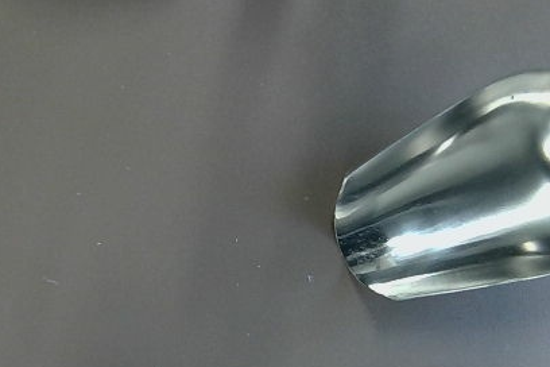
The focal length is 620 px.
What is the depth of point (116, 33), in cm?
34.9
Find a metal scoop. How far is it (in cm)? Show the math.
Position in the image: (523, 182)
Edges: (493, 84), (527, 278)
Size in pixels = sqrt((527 - 493)^2 + (278 - 84)^2) = 197 px
Physical size: about 9.6 cm
Distance from the camera = focal length * physical size / size in pixels = 620 * 9.6 / 197 = 30.2 cm
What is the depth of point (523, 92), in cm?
29.8
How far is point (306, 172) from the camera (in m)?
0.34
